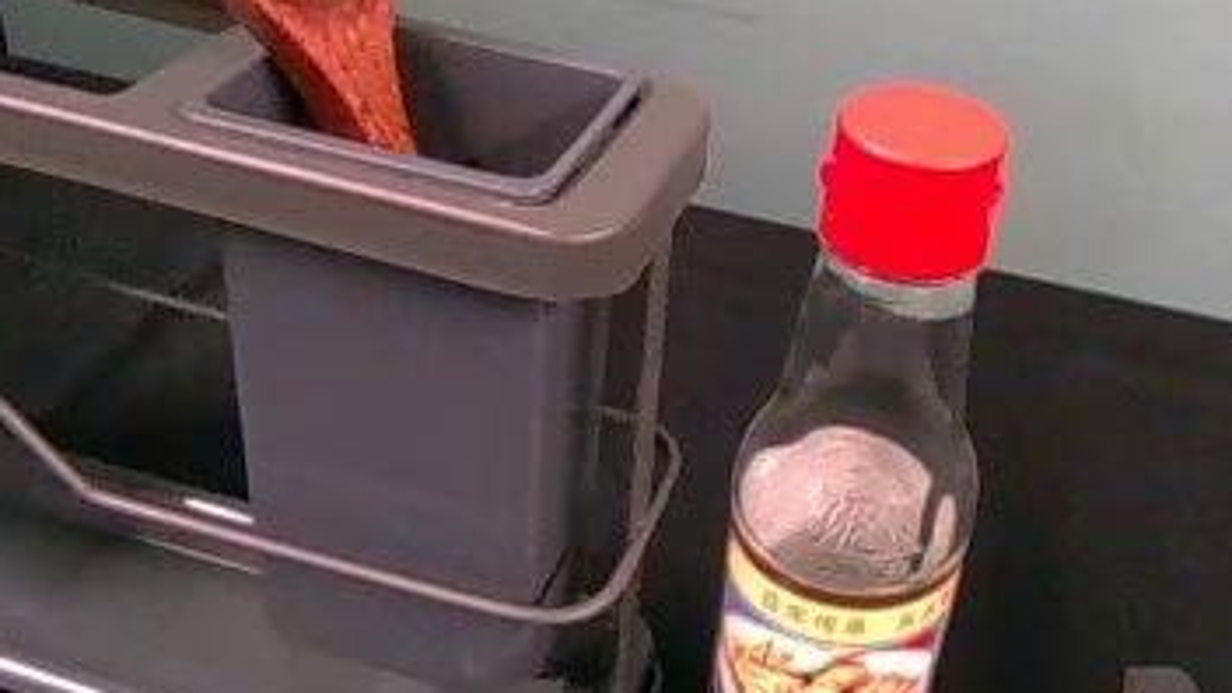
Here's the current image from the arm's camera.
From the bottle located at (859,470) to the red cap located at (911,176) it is 5.9 cm.
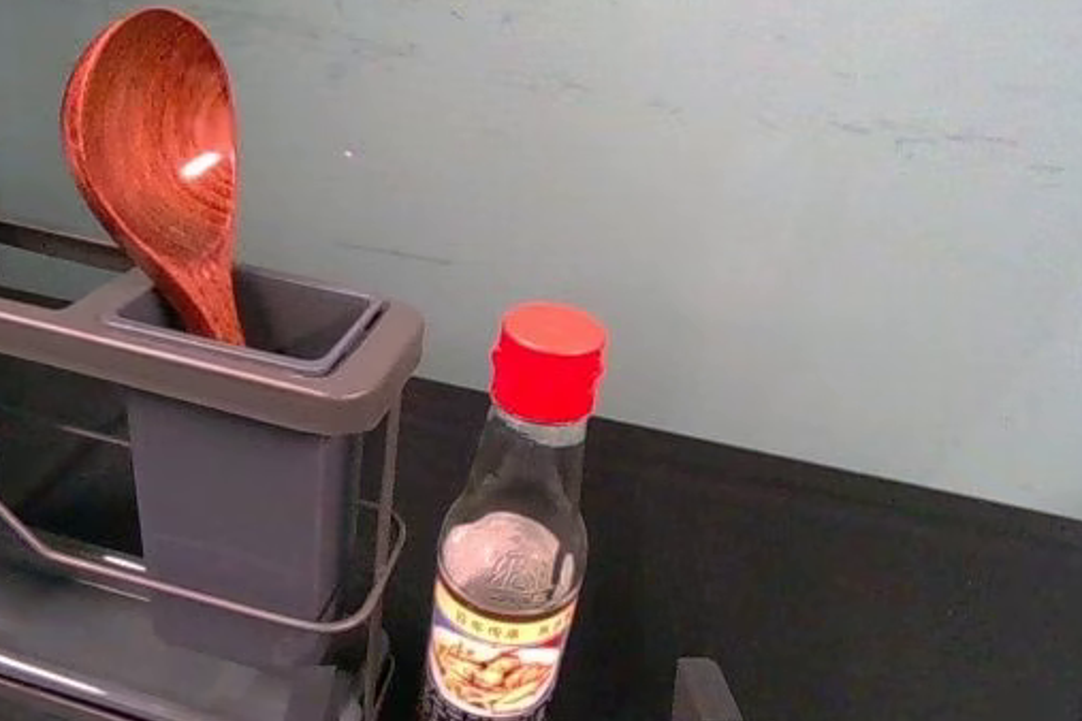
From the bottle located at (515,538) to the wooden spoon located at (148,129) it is 15.4 cm.
